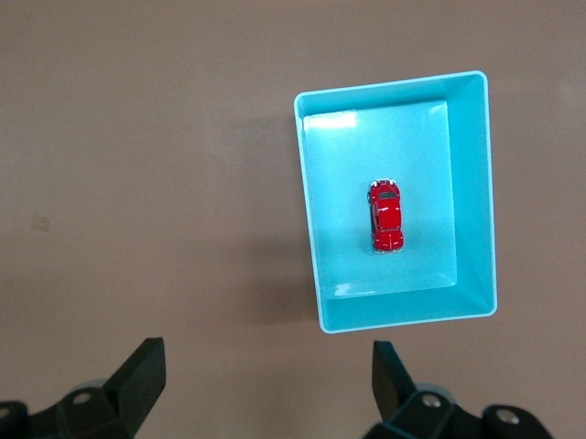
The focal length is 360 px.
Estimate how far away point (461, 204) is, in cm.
53.5
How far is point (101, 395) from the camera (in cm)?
11.1
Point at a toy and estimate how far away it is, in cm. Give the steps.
Location: (385, 216)
Opposite edges: (383, 180), (388, 251)
Size in pixels = √((388 - 383)² + (251 - 180)²) = 71 px
True size ≈ 10.8 cm
Distance = focal length × true size / size in pixels = 360 × 10.8 / 71 = 54.8 cm
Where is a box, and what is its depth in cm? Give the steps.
Location: (472, 183)
Opposite edges: (389, 82), (416, 323)
Size in pixels = √((416 - 389)² + (323 - 82)²) = 243 px
True size ≈ 33.1 cm
Distance = focal length × true size / size in pixels = 360 × 33.1 / 243 = 49.0 cm
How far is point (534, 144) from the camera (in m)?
0.540
